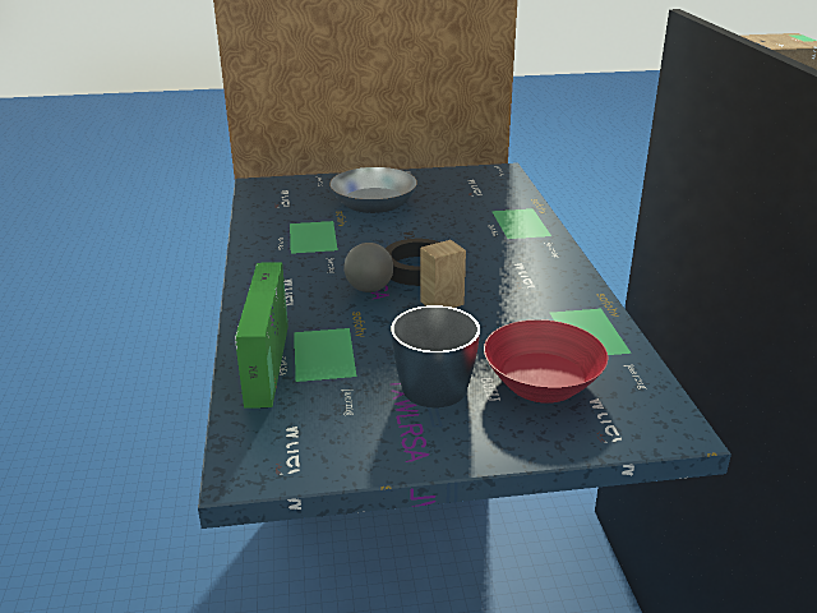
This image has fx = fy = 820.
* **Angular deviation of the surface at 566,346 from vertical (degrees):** 36
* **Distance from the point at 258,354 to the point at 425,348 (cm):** 19.5
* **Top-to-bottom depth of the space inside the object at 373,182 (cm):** 3.1
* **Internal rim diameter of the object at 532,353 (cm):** 13.4
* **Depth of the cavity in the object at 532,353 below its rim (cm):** 3.3
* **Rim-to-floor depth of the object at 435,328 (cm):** 7.6
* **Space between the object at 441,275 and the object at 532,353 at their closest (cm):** 12.2
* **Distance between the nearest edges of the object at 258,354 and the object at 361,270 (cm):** 10.5
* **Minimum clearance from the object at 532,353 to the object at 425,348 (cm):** 1.1
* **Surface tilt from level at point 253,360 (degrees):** 90
